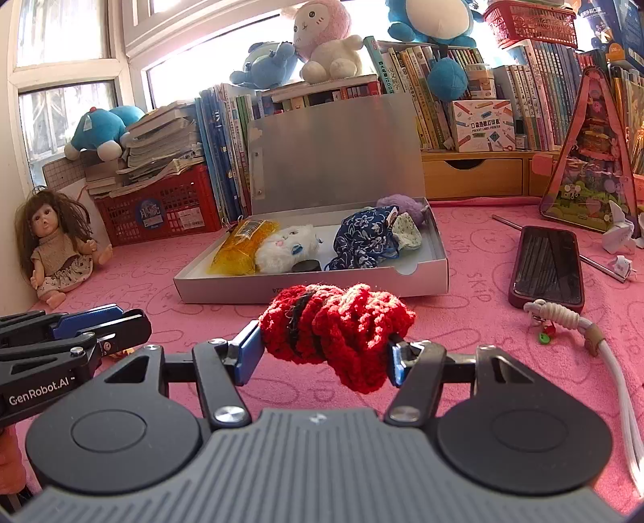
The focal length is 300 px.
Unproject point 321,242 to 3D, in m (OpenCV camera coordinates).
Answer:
(0.004, -0.020, 0.425)

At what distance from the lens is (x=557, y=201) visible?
1.139 ft

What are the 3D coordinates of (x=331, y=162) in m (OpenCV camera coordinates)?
(0.021, -0.167, 0.515)

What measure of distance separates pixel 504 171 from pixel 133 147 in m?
0.784

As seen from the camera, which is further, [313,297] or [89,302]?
[89,302]

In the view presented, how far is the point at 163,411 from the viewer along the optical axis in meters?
0.052

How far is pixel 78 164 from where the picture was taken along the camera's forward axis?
1.932ft

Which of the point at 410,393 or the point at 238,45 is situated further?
the point at 238,45

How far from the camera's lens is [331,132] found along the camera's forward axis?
0.505 meters

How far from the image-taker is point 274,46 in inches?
20.95

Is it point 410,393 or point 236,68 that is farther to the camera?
point 236,68

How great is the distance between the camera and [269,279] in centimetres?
28.7

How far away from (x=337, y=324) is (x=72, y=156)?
2.719ft

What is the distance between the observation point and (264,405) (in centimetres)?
18.9

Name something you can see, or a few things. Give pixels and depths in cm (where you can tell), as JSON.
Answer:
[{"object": "box", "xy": [362, 283]}, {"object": "doll", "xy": [54, 241]}, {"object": "white cord", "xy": [613, 368]}, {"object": "dark phone", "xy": [548, 266], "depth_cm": 24.4}, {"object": "pink triangular case", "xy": [588, 161]}]

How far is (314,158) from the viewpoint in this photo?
0.522m

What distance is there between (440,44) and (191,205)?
60.8 centimetres

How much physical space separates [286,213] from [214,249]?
142 millimetres
